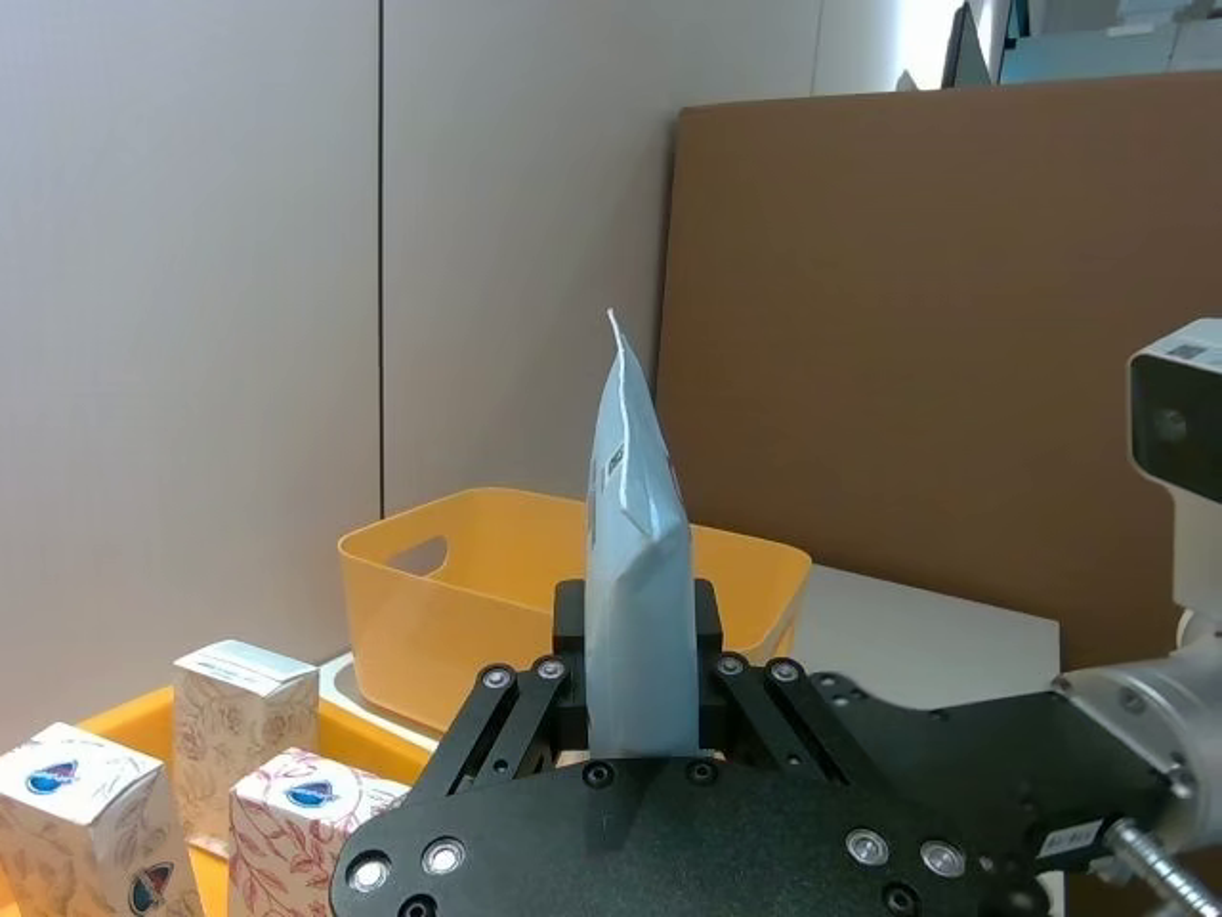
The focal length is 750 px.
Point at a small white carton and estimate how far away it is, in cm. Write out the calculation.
Position in the image: (243, 698)
Endpoints: (174, 747), (314, 747)
Size in the image = 314 − 174 = 140 px
Actual size ≈ 6.9 cm
Depth = focal length × actual size / size in the image = 750 × 6.9 / 140 = 37.0 cm
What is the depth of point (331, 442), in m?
0.550
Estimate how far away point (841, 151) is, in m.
0.775
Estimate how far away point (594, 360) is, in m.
0.840
